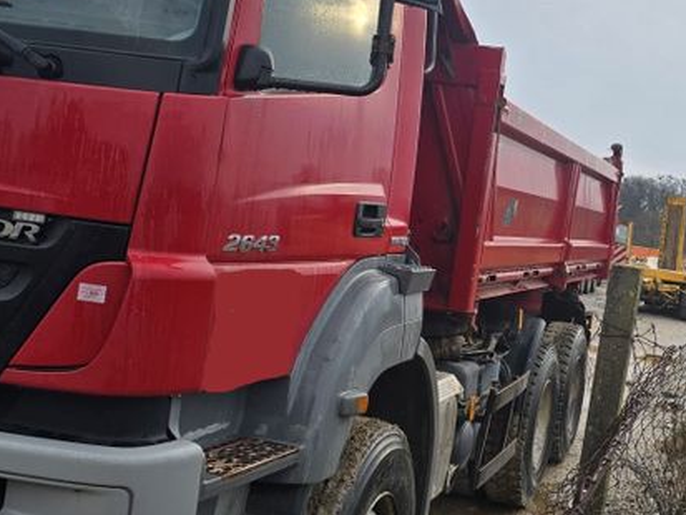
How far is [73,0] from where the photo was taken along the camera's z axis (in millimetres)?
2326

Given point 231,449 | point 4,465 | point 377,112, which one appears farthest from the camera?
point 377,112

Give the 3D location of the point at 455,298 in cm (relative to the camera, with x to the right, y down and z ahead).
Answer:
(55, 20, 451)

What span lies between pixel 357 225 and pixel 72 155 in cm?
117

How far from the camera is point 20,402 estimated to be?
217 centimetres

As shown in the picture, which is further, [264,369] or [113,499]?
[264,369]

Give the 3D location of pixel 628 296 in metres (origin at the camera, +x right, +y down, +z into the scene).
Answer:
(1.26, 0.17, 4.13)

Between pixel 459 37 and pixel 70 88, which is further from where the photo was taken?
pixel 459 37

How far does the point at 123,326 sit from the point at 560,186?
5.02 m

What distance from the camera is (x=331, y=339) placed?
9.38ft

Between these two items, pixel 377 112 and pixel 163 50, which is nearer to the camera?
pixel 163 50

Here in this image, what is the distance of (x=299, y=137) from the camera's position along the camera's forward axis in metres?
2.63

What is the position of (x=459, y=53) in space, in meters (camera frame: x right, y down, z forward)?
(0.59, -1.03, 4.64)

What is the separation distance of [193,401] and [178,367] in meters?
0.22

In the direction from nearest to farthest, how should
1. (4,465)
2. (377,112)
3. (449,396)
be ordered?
(4,465) < (377,112) < (449,396)

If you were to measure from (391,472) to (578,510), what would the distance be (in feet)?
2.58

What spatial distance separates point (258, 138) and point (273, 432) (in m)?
0.88

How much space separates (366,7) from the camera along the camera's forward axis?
309cm

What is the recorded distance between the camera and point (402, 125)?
11.3 ft

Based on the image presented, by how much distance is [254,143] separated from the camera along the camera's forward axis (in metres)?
2.41

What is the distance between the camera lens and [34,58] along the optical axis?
2136 mm

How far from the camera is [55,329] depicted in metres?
2.12

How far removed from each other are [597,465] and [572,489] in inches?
6.2
